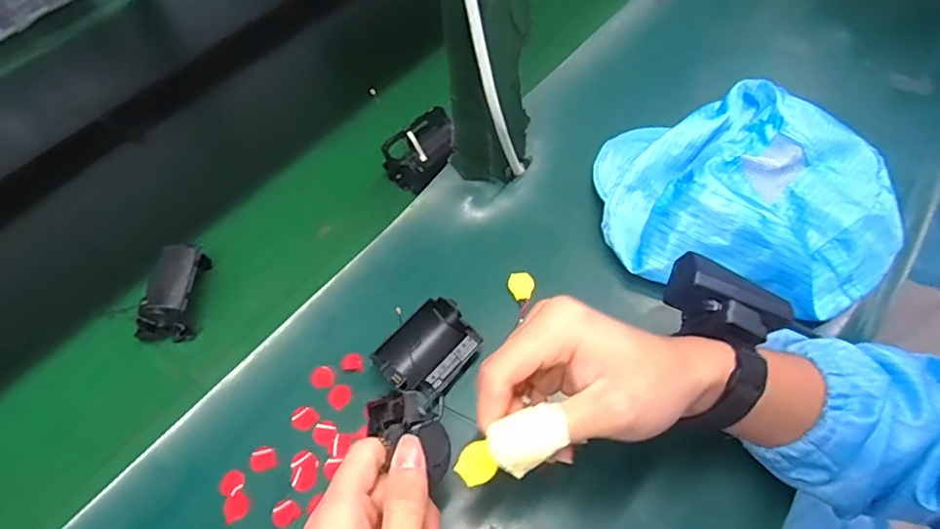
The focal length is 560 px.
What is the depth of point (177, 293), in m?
0.428
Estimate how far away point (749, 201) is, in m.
0.430
